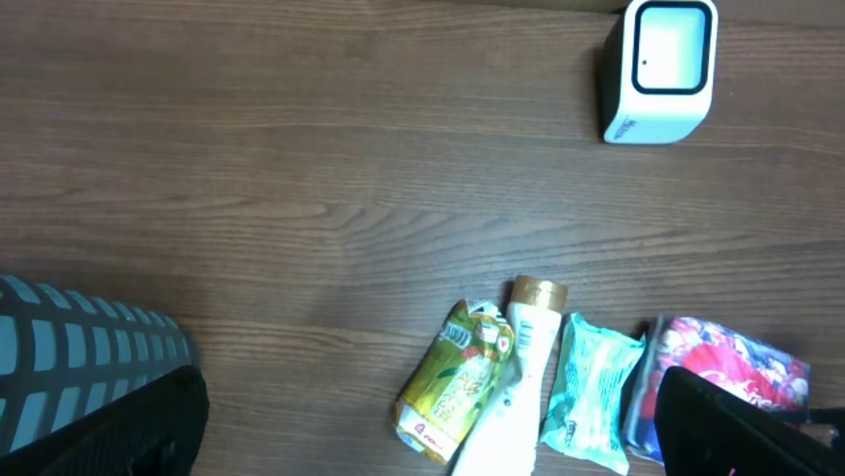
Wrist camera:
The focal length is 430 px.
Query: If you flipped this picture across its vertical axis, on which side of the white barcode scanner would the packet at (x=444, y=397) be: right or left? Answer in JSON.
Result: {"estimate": "right"}
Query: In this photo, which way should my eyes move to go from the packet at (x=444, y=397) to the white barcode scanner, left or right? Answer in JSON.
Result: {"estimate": "right"}
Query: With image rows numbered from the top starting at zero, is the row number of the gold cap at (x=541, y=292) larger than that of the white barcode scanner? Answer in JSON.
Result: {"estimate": "yes"}
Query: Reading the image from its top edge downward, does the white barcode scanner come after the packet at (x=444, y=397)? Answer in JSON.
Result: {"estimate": "no"}
